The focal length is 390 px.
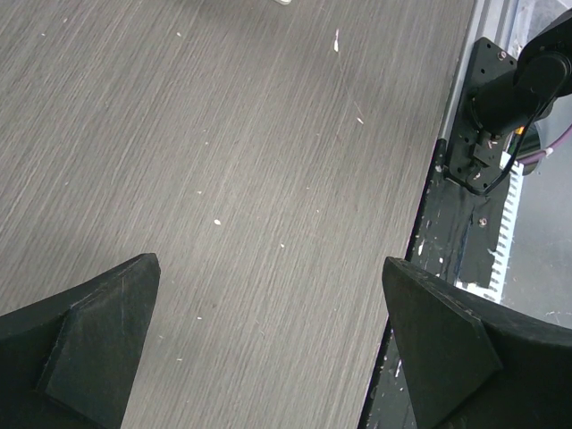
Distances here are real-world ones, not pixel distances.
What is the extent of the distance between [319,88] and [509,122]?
0.705ft

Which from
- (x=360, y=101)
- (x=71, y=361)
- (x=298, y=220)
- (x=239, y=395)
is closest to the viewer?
(x=71, y=361)

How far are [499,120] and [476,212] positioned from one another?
0.104m

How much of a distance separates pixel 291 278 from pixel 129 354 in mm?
237

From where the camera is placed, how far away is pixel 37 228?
0.916 ft

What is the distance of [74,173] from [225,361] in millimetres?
192

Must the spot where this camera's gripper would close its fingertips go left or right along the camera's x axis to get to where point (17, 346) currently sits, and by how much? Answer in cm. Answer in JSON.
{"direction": "left", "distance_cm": 4.1}

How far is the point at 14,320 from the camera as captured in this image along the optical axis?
8.1cm

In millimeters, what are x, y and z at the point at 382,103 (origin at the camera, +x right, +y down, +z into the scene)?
(105, -121, 422)

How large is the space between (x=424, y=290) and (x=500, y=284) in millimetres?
391

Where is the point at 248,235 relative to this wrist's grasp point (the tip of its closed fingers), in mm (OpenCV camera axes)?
(-26, 0, 191)

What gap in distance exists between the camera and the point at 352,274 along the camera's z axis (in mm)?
373

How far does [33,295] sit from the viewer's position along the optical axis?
0.271 metres

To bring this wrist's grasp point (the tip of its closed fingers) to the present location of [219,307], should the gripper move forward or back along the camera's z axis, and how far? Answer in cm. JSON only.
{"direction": "forward", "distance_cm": 17.1}

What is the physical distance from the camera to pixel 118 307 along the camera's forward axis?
0.111 metres

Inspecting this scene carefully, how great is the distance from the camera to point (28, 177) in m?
0.282

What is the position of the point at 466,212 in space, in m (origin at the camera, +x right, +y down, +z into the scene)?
(0.202, -0.003, 0.438)

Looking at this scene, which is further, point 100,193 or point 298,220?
point 298,220

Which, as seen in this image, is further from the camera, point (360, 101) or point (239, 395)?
point (360, 101)

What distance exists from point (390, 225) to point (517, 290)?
18.5 centimetres

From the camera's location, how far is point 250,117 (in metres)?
0.359

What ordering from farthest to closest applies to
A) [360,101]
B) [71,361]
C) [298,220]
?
[360,101], [298,220], [71,361]

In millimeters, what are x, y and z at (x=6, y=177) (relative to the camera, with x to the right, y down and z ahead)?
(-206, -27, 276)

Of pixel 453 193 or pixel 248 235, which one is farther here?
pixel 453 193

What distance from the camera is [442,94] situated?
1.503 feet

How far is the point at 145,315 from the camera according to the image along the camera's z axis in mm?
133

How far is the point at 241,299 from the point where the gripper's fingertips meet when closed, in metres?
0.189
